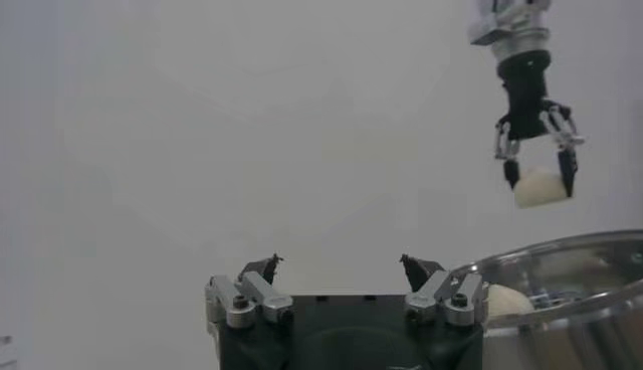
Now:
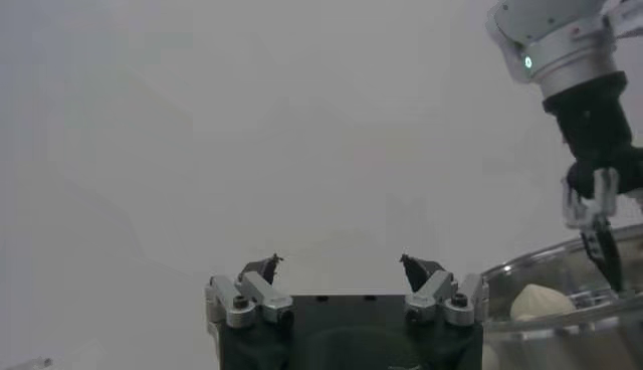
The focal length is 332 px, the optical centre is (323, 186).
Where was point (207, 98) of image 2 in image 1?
[187, 80]
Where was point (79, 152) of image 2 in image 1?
[47, 127]
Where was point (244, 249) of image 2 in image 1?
[217, 238]
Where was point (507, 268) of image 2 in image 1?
[474, 268]
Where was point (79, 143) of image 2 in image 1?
[47, 117]
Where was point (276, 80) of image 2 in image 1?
[260, 68]
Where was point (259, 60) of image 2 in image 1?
[244, 46]
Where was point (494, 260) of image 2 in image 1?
[461, 260]
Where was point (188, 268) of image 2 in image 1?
[158, 254]
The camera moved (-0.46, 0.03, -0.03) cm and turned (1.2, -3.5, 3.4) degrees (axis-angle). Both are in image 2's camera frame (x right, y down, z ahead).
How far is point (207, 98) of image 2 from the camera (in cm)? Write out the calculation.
Same point in image 1: (187, 80)
Lens distortion: small
Corrected for the turn = (187, 80) rotated by (-1.2, 3.5, -3.4) degrees = (205, 97)
Parallax in x = 205 − 207 = -2 px, too small to triangulate
Estimated depth ≈ 67.2 cm
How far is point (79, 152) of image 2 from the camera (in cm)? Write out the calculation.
Same point in image 1: (47, 127)
Lens distortion: small
Corrected for the turn = (47, 127) rotated by (-1.2, 3.5, -3.4) degrees = (78, 152)
Parallax in x = 78 − 79 = -1 px, too small to triangulate
Estimated depth ≈ 63.7 cm
